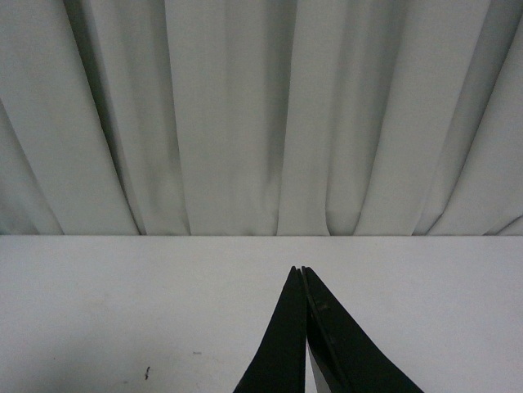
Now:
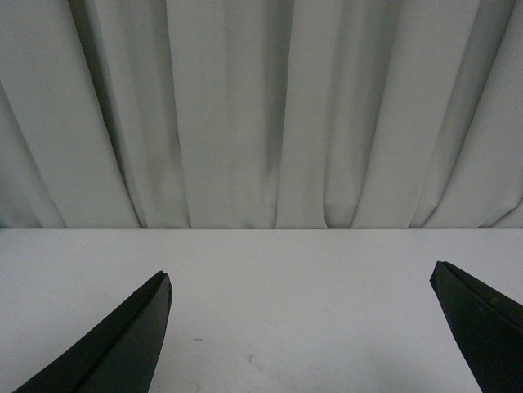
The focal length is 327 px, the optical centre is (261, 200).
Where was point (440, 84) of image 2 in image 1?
[447, 90]
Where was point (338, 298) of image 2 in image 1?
hidden
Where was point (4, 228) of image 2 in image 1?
[1, 235]
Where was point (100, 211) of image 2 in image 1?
[97, 218]
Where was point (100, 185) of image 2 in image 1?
[97, 191]
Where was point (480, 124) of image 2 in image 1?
[487, 131]
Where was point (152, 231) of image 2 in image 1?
[151, 238]
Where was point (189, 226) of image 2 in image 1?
[189, 233]
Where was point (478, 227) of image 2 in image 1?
[483, 234]
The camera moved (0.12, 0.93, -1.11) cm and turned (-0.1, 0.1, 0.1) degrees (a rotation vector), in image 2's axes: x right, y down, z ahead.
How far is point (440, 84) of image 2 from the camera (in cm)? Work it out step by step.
In image 1: (447, 90)
Lens distortion: small
Corrected for the turn = (447, 90) rotated by (0.1, -0.1, -0.1) degrees = (446, 89)
Parallax in x = 446 - 440 = 6 px, too small to triangulate
Depth by eye ≈ 38.8 cm
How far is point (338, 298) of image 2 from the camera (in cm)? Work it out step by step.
In image 1: hidden, so can't triangulate
Depth by eye ≈ 42.7 cm
